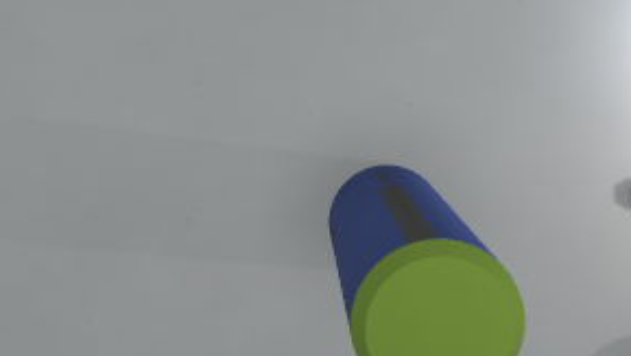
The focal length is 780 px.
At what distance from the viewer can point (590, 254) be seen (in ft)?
1.240

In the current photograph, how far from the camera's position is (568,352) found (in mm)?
387

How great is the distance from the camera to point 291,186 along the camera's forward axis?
0.367 m

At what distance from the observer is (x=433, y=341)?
240 mm

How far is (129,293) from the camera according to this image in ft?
1.227

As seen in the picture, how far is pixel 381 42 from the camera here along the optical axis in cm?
35.5

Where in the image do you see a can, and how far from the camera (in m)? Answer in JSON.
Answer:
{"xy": [422, 291], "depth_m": 0.237}

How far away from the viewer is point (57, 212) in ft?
1.198

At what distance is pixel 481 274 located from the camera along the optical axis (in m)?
0.237
